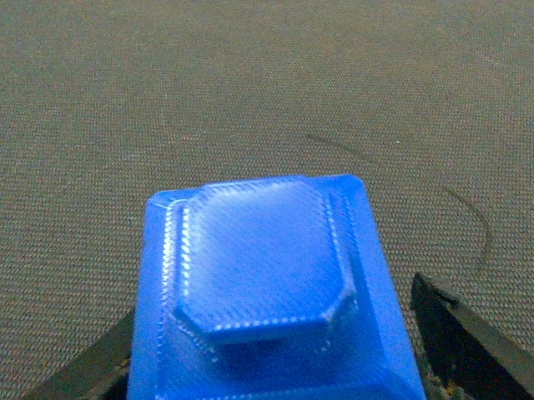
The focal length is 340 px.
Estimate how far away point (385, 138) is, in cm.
17.3
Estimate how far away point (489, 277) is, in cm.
13.1
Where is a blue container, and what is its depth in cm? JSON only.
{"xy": [268, 299], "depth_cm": 5.5}
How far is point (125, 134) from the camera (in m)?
0.175
